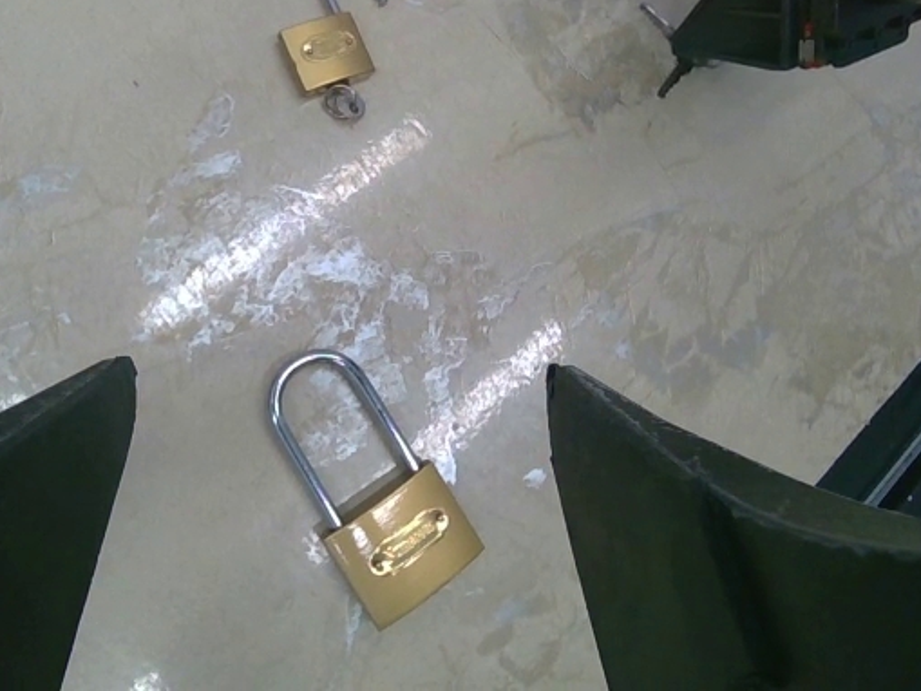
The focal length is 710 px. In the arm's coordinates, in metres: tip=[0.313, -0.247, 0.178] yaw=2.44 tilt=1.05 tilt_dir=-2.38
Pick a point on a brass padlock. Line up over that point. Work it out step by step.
Brass padlock: pixel (411, 541)
Spot straight below the gripper: (277, 392)
Offset right in the image ≈ 0.057 m
Offset up in the image ≈ -0.061 m
Image right, in the arm's axes = (cos(yaw), sin(yaw)) = (cos(2.44), sin(2.44)) = (-0.764, 0.645)
Image up, in the arm's axes = (-sin(yaw), cos(yaw)) = (-0.645, -0.764)
Move = offset right × image right + offset up × image up = 0.057 × (-0.764, 0.645) + (-0.061) × (-0.645, -0.764) = (-0.004, 0.083) m
New position = tip + move = (0.313, -0.247) + (-0.004, 0.083) = (0.309, -0.164) m
Distance to move = √((-0.004)² + 0.083²) = 0.083 m
Lined up before the move (within 0.02 m)? 0.083 ≥ 0.02, so no
